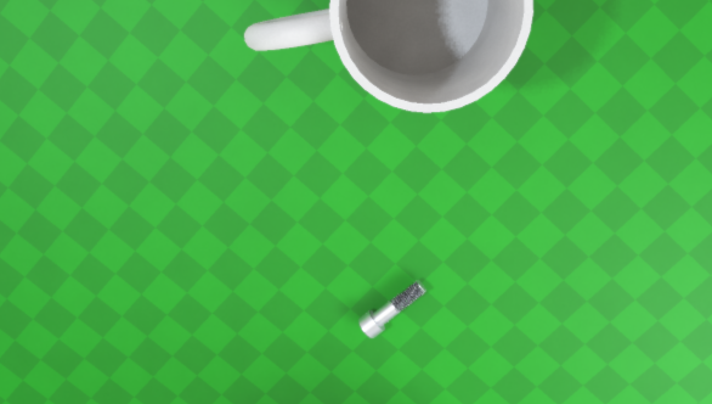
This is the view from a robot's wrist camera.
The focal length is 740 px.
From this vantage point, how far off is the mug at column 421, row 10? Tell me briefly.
Close to 13.1 inches.
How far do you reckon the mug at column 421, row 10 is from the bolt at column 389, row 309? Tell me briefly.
approx 5.7 inches
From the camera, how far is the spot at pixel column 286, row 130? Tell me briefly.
It's roughly 13.9 inches from the lens.
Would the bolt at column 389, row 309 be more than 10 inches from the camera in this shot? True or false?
true
